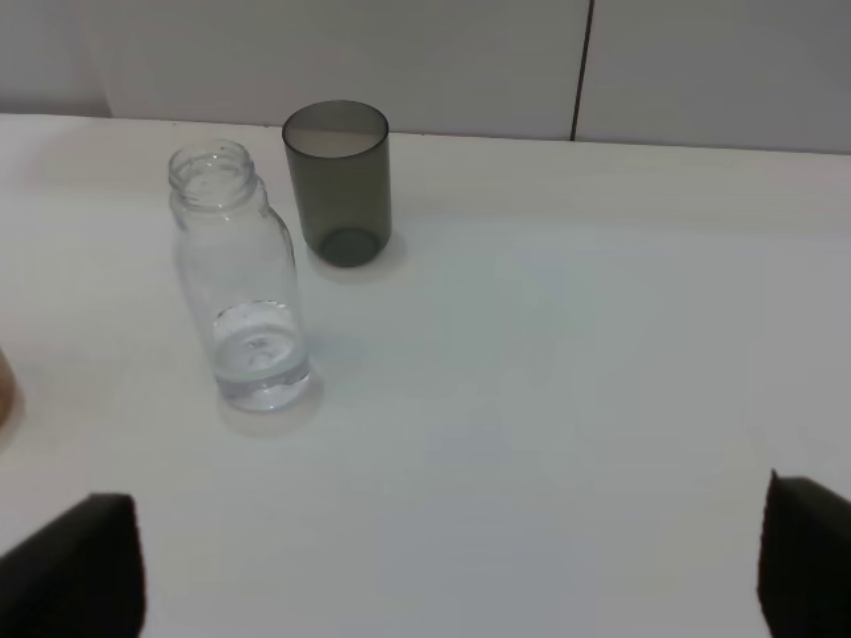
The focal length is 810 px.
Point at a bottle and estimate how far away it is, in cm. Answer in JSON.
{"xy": [246, 278], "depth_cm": 39.5}
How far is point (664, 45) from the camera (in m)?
0.592
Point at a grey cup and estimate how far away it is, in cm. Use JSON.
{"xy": [341, 178], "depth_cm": 49.0}
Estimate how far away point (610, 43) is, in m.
0.595
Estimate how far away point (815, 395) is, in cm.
47.0
